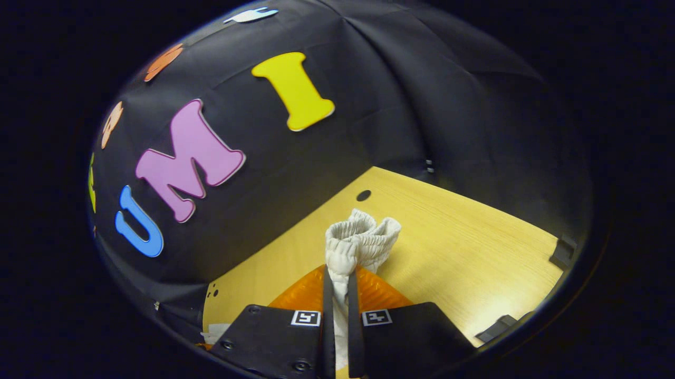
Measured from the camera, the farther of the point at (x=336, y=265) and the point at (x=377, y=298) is the point at (x=336, y=265).
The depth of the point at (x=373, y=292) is 8.0 centimeters.
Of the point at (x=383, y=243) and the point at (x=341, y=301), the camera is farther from the point at (x=383, y=243).
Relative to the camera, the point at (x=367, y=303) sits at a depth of 7.0 centimeters.
